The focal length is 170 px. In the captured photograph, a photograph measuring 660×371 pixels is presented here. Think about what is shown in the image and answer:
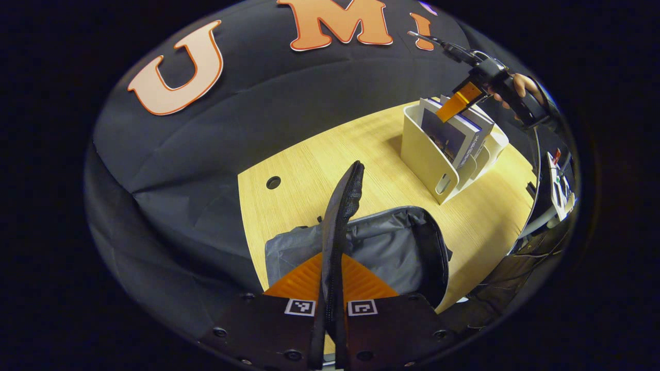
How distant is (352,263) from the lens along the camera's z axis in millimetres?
117

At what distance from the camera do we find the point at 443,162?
0.306m

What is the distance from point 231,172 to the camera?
23.56 inches

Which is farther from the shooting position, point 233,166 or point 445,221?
point 233,166

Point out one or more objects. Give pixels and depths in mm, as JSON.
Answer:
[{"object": "schoolbag", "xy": [392, 247], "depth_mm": 338}, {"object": "tabletop", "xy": [304, 170], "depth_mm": 559}, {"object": "book", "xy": [451, 135], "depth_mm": 272}, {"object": "white bookshelf", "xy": [430, 159], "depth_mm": 352}]

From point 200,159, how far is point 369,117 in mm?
732

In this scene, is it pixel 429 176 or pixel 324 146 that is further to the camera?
pixel 324 146

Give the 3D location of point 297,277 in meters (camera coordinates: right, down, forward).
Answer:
(-0.021, 0.069, 0.096)

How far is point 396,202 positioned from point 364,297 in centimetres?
39.1

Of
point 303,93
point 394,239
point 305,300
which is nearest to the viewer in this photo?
point 305,300

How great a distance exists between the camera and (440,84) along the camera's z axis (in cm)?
56.7

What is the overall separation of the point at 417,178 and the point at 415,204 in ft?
0.331

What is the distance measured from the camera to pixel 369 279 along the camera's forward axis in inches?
3.69

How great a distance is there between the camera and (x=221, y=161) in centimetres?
53.1

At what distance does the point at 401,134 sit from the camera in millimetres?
572

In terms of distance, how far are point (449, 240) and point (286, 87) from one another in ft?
2.241

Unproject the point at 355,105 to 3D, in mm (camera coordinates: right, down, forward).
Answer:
(105, -381, 580)

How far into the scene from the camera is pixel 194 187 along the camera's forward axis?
541 mm
